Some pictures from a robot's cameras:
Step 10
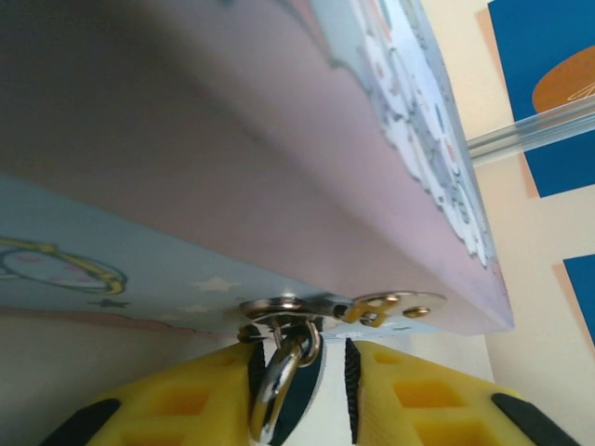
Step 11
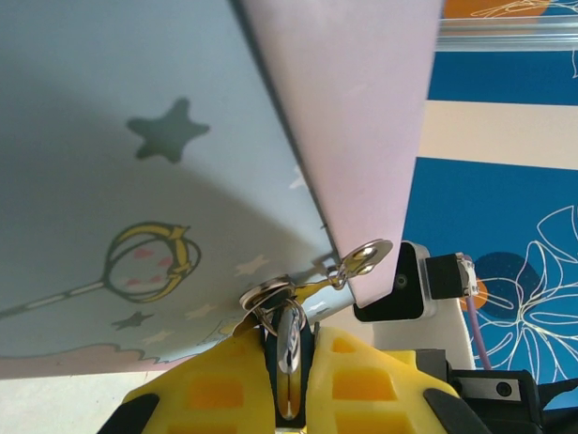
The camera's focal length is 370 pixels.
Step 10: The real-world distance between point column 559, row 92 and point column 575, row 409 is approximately 19 in.
